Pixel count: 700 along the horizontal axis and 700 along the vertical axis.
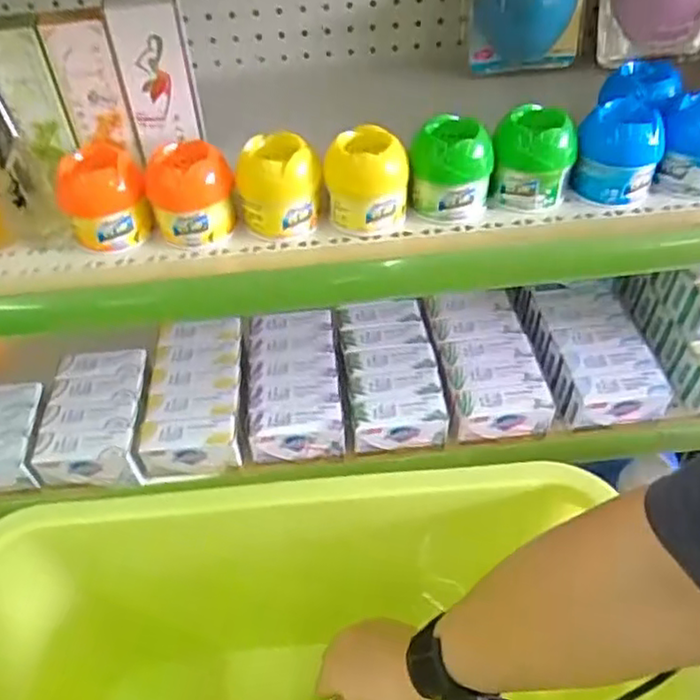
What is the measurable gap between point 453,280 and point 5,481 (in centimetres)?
49.8

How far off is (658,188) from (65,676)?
2.153 ft

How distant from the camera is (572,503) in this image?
1.704 feet

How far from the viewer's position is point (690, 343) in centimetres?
74.6

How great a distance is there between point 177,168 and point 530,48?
417 mm

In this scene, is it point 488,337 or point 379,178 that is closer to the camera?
point 379,178

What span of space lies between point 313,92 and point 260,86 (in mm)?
63

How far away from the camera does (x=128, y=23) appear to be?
52.5 cm

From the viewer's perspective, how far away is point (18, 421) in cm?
71.0

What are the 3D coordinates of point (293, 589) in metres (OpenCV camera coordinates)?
(-0.054, 0.227, 0.623)

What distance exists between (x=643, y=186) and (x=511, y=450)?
31.9 centimetres

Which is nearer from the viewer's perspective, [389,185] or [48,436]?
[389,185]

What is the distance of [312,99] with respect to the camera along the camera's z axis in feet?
2.660

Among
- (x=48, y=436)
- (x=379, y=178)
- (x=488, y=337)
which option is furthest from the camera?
(x=488, y=337)

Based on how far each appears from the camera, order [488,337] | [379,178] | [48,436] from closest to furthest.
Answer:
[379,178], [48,436], [488,337]

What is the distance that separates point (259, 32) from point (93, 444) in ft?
1.589

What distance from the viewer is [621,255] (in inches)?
21.16

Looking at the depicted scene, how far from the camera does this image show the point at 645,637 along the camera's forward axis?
12.18 inches

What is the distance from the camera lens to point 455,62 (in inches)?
31.36

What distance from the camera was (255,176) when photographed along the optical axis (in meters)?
0.509

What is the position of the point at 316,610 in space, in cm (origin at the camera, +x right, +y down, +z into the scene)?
(-3.3, 25.4, 64.2)

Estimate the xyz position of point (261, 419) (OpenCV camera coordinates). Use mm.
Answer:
(-93, 72, 695)

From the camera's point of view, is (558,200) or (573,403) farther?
(573,403)
